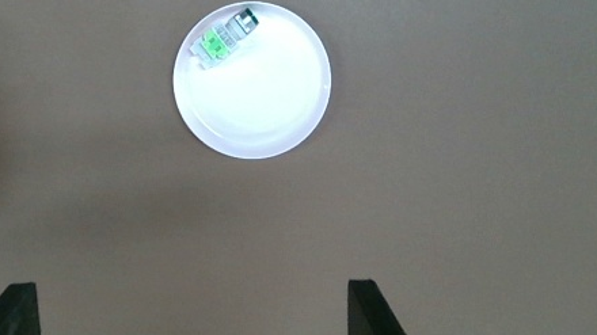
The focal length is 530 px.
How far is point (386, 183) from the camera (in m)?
0.64
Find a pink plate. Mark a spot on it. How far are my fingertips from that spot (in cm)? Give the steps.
Where the fingertips would meet: at (193, 290), depth ≈ 16.4 cm
Pink plate: at (265, 118), depth ≈ 63.4 cm
Ahead = object depth − fingertip depth = 63.4 − 16.4 = 47.0 cm
Right of the fingertips ≈ 5.5 cm
Down from the fingertips ≈ -3.7 cm
Distance = √(ahead² + right² + down²) = √(47.0² + 5.5² + (-3.7)²) = 47.5 cm
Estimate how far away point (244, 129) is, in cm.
63.6
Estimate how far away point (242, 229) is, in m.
0.65
